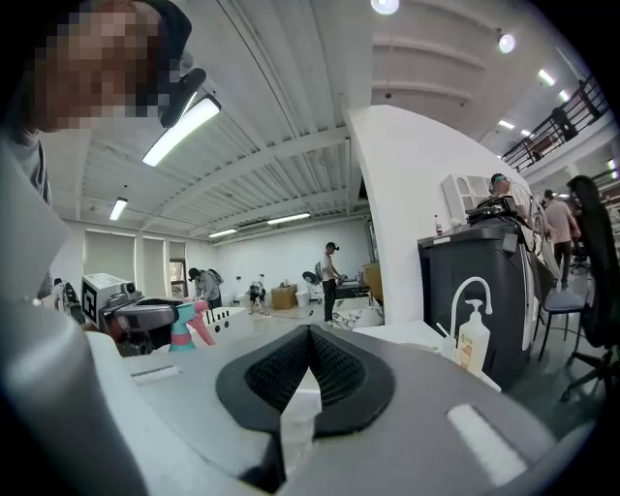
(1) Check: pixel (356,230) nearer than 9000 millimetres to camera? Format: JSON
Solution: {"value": true}
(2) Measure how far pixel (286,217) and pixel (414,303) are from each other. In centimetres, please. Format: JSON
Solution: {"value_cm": 347}
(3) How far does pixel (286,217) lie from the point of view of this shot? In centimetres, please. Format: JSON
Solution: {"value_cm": 381}
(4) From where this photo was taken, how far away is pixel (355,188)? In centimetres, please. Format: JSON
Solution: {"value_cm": 282}
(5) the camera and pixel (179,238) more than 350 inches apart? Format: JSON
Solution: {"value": false}
